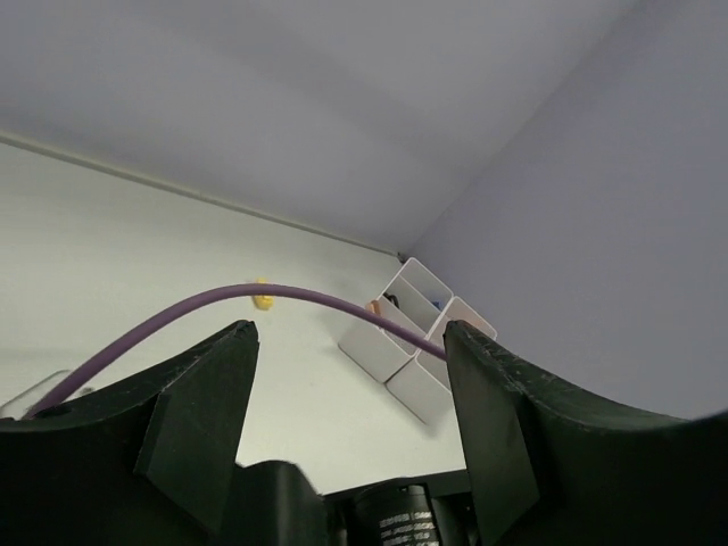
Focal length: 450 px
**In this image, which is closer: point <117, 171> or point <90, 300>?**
Point <90, 300>

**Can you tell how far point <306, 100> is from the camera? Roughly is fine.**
704mm

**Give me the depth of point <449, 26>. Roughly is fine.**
712mm

